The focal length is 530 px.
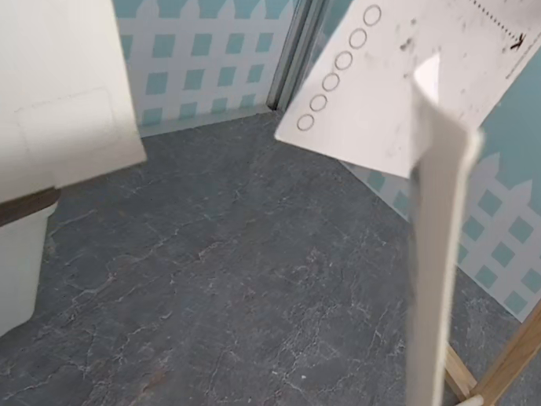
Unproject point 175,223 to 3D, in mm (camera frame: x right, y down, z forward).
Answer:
(-98, 26, 646)

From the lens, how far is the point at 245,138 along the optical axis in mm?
823

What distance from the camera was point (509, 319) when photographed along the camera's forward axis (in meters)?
0.706

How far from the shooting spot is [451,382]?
1.863 ft

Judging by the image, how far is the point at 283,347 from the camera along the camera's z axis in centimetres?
55.1

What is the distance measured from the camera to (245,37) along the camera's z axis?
0.836 meters

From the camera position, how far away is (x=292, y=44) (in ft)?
2.967

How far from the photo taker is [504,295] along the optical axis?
76.6 cm

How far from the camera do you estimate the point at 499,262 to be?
75.9cm

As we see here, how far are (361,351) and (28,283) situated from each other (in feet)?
1.051

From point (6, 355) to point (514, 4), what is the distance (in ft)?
1.453

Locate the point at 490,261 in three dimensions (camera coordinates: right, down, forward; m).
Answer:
(0.346, 0.083, 0.769)

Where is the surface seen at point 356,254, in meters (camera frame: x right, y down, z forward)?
(0.120, 0.066, 0.701)

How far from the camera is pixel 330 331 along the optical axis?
58.5 cm

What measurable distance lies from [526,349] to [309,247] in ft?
0.992
